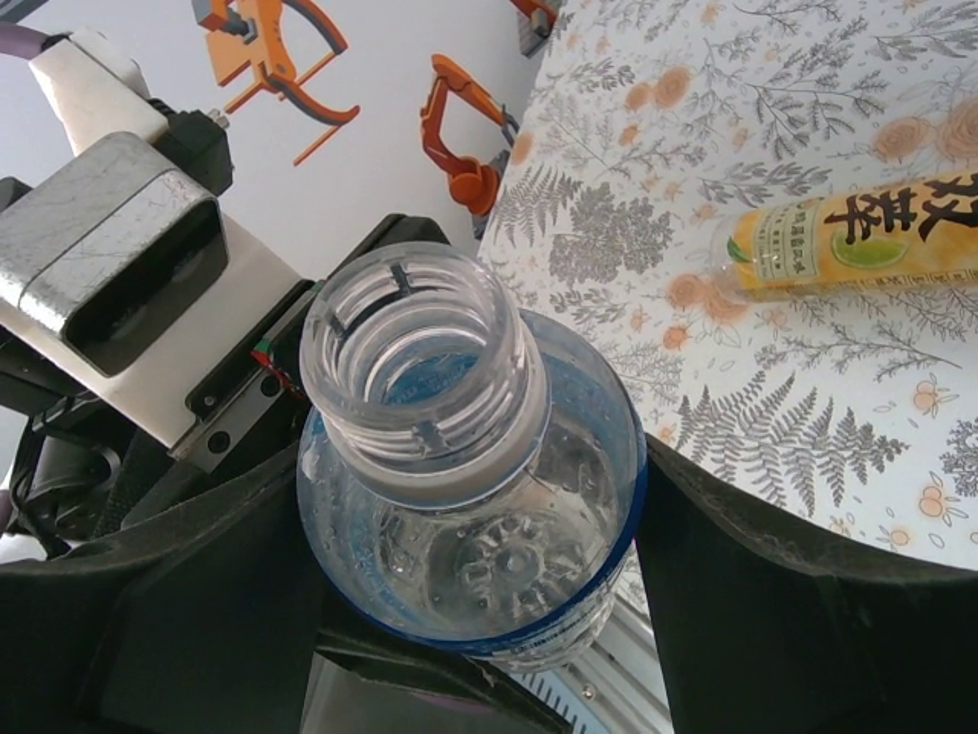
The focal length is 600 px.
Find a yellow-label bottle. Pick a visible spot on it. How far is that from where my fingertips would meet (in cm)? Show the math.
Where the fingertips would meet: pixel (484, 442), depth ≈ 14.9 cm
Yellow-label bottle: pixel (905, 236), depth ≈ 31.5 cm
Ahead = object depth - fingertip depth = 31.5 - 14.9 = 16.6 cm
Right of the fingertips ≈ 22.0 cm
Down from the fingertips ≈ -8.7 cm
Straight-line distance = √(ahead² + right² + down²) = √(16.6² + 22.0² + (-8.7)²) = 28.9 cm
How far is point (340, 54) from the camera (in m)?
0.668
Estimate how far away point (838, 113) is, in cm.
42.0
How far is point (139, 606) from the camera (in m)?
0.062
